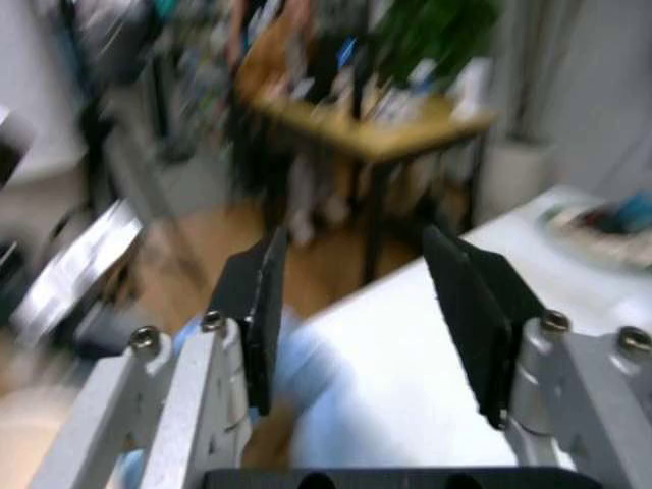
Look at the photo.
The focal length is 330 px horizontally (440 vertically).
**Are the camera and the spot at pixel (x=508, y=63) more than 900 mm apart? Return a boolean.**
True

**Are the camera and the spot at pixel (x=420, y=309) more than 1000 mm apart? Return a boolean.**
False

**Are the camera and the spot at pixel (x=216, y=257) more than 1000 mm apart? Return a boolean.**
True

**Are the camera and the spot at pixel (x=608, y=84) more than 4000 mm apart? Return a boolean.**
False

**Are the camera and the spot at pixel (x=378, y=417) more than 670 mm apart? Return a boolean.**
False

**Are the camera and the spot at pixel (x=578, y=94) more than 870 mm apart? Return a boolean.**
True

